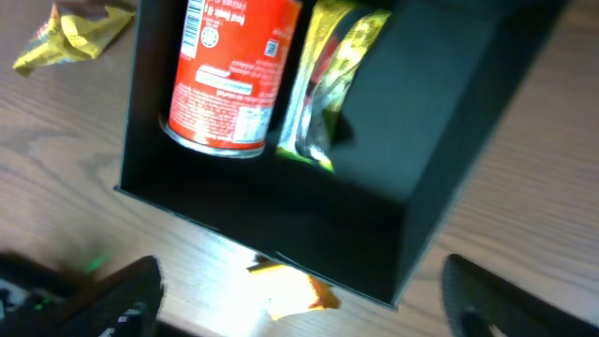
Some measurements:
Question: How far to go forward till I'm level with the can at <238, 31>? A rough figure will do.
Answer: About 11 centimetres, forward only.

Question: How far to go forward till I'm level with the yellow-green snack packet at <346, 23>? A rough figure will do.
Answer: About 12 centimetres, forward only.

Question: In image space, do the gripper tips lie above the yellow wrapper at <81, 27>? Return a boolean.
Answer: False.

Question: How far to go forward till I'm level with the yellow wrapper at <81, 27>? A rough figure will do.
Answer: About 16 centimetres, forward only.

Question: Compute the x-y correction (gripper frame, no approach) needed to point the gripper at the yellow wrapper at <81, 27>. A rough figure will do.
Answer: The gripper should go 16 centimetres left and 7 centimetres up.

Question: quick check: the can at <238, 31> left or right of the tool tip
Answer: I'd say left.

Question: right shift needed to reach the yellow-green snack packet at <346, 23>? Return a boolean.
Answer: true

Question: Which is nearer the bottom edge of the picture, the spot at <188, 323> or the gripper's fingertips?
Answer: The spot at <188, 323> is closer to the bottom edge than the gripper's fingertips.

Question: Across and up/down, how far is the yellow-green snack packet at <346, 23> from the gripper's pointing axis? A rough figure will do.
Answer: It's 3 centimetres right and 7 centimetres up.

